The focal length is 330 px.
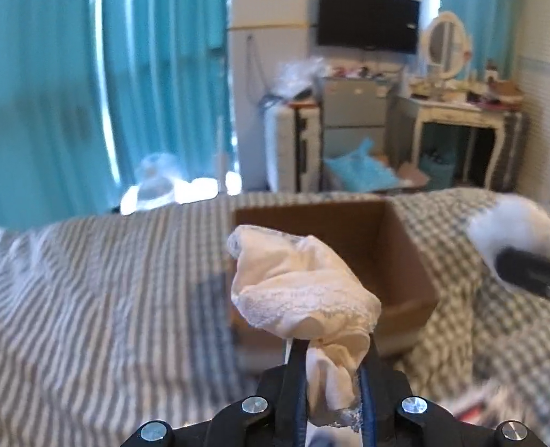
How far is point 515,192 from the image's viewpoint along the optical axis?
2.148m

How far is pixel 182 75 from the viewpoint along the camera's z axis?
2.038m

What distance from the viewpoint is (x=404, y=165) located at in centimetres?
184.8

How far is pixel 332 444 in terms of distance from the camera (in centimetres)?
18.4

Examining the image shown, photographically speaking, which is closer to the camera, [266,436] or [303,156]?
[266,436]

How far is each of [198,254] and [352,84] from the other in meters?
1.631

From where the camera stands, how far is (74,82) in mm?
1572

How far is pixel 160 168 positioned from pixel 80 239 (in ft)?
4.880

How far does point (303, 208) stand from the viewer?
0.430 meters

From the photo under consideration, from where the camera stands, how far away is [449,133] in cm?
219.5

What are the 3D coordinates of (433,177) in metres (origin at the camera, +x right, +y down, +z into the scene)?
(1.053, -0.333, 2.025)

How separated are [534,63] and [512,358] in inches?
104.53

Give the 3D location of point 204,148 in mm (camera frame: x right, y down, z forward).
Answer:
(-520, -542, 2305)

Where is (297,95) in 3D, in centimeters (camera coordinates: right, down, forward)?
(11.1, -74.2, 179.9)

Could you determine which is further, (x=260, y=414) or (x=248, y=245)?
(x=248, y=245)

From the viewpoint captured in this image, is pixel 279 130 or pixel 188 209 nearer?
pixel 188 209

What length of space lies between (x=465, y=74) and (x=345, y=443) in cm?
260.5

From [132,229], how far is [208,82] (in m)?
1.809

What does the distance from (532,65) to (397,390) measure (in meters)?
2.877

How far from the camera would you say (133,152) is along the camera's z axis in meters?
2.213

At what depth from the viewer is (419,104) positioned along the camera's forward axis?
5.953 feet

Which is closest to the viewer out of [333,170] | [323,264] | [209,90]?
[323,264]

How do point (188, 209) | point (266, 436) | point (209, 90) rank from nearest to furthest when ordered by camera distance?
point (266, 436), point (188, 209), point (209, 90)
